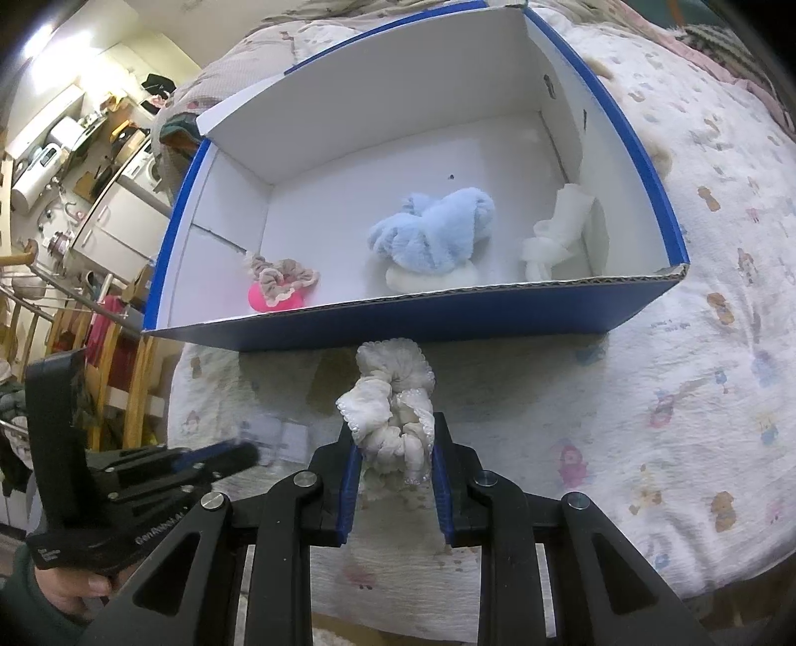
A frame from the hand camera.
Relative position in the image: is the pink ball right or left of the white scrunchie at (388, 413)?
left
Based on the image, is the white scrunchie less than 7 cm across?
yep
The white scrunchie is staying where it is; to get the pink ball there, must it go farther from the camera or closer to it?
closer
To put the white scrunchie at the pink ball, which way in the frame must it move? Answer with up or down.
up
